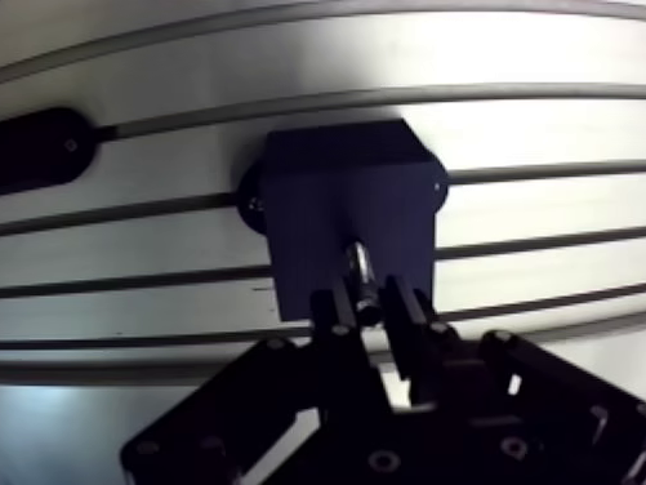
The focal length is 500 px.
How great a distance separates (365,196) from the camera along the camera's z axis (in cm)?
20.8

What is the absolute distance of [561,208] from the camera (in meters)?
0.292

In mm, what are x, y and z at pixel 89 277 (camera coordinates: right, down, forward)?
(-155, 24, 303)

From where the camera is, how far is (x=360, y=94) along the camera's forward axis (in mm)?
261

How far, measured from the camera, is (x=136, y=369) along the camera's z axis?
0.342m

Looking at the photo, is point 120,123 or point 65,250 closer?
point 120,123

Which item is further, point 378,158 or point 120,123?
point 120,123

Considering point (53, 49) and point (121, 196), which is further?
point (121, 196)

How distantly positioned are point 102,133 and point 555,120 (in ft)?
0.880

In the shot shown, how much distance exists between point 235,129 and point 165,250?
0.294ft

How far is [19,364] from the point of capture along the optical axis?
0.340 metres

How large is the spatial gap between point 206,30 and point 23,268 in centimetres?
20.5

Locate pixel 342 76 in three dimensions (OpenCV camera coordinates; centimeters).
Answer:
(1.1, -8.7, 25.1)

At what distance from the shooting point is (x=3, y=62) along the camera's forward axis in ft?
0.758

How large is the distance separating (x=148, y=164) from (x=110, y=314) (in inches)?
4.58

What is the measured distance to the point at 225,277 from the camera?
1.015 feet

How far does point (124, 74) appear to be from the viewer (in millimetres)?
243

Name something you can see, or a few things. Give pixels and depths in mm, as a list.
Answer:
- dark blue block (352,213): 211 mm
- metal bolt (357,262): 199 mm
- slotted table (250,79): 249 mm
